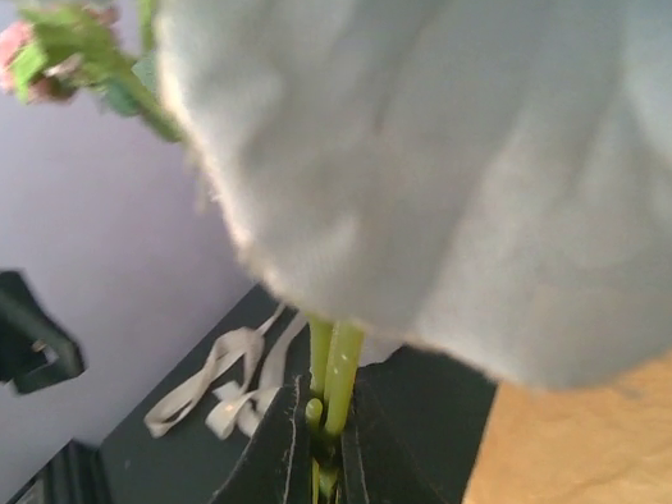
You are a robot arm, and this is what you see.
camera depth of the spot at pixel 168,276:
0.750 m.
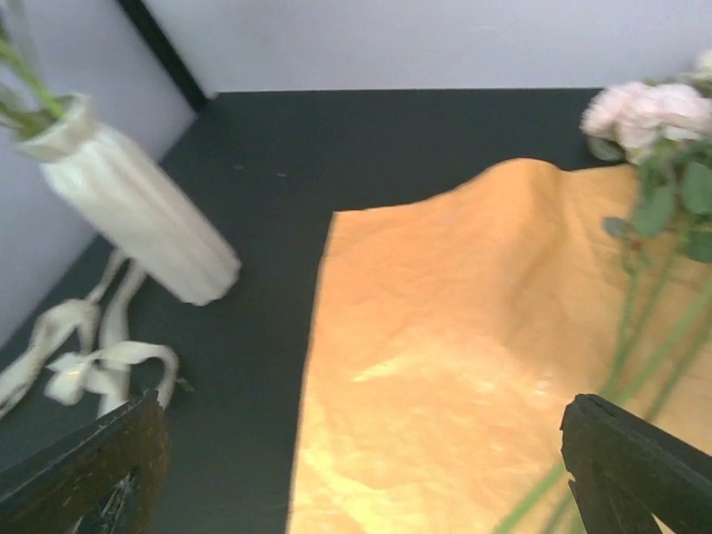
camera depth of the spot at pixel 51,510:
0.060 m.
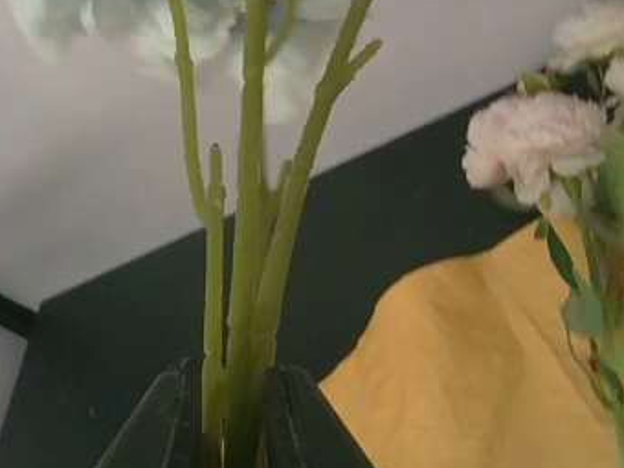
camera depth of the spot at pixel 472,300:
0.479 m.
